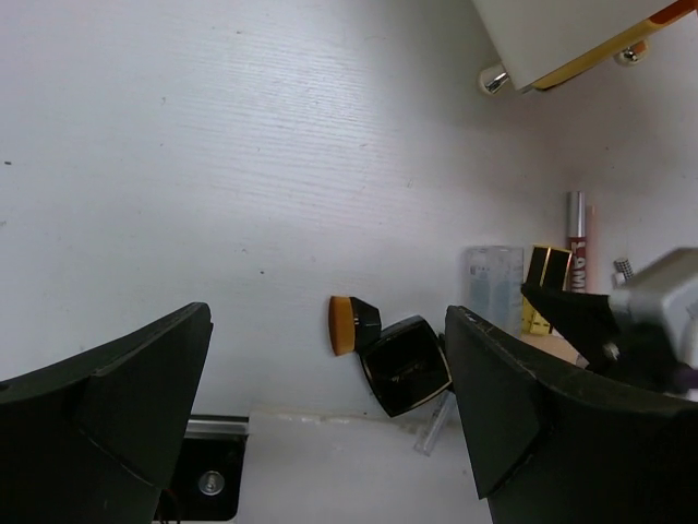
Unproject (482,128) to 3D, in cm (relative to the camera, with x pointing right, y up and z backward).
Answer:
(11.8, 11.4, -35.3)

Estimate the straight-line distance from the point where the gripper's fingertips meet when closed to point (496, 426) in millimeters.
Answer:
68

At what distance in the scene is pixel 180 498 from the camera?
337 millimetres

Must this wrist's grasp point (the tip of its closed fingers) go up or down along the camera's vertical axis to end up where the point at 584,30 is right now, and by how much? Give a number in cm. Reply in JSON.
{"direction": "up", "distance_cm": 13.0}

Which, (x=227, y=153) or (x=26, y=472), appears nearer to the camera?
(x=26, y=472)

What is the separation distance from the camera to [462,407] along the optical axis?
12.7cm

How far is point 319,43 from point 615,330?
28.1 cm

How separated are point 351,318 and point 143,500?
23.2cm

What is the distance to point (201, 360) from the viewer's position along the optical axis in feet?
0.48

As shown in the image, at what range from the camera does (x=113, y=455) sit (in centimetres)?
9.0

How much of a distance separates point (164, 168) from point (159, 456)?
0.825 feet

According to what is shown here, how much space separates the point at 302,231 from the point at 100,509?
0.26 meters

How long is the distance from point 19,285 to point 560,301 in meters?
0.38

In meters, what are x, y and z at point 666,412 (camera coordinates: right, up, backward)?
(0.037, -0.016, -0.048)

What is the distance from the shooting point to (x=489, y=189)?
360mm

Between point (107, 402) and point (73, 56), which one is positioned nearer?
point (107, 402)

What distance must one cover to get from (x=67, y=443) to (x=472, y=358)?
9.5cm

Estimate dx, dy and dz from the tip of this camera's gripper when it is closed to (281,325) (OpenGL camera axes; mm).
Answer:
(-42, -31, -192)

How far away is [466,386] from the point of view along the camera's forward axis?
0.12 m

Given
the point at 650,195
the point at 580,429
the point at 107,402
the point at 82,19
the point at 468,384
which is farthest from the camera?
the point at 650,195

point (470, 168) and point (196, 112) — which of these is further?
point (470, 168)

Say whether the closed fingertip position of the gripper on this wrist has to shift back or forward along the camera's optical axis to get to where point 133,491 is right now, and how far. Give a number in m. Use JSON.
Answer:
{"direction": "back", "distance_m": 0.052}

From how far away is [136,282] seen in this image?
320mm

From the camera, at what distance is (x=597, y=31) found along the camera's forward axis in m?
0.20

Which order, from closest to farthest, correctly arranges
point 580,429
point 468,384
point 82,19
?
point 580,429, point 468,384, point 82,19

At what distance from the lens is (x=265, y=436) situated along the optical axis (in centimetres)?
34.6

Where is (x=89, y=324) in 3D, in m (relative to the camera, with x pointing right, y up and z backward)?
(-0.187, -0.044, -0.317)
